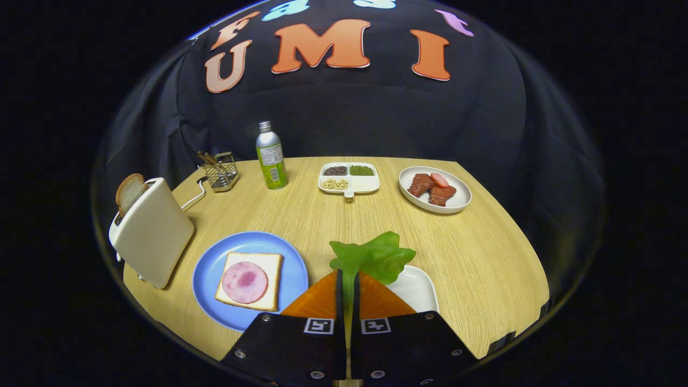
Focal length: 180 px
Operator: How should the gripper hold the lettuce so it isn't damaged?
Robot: Gently, with a light squeeze
Operator: Estimate the distance between the camera and the white tray located at (x=416, y=288). Measure in centimeters. Spell it out.
Robot: Twenty-one centimetres.
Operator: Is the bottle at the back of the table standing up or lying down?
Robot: Standing upright
Operator: Checking: how far is the spot located at (x=250, y=281) from the white tray located at (x=416, y=288)? Measure in centimeters. Spell it out.
Robot: Twenty-four centimetres.
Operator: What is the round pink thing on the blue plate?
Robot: It looks like a slice of ham or similar lunch meat.
Operator: Camera distance of the spot located at (x=250, y=281)? Measure in centimeters. Spell it out.
Robot: Twenty centimetres.
